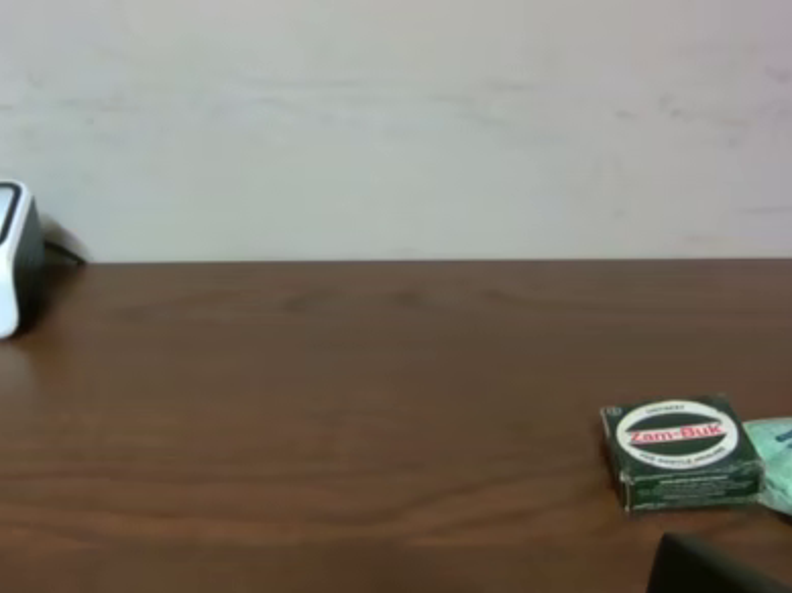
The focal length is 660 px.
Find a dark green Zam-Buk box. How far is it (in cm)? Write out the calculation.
Location: (687, 465)
Edges: (614, 460), (752, 447)
Size in pixels = √((752 − 614)² + (460 − 447)²) = 139 px
Real size ≈ 6.9 cm
Depth = focal length × real size ÷ size in pixels = 660 × 6.9 ÷ 139 = 32.8 cm
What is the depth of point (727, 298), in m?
0.55
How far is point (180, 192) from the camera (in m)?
0.59
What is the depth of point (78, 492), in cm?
35.6
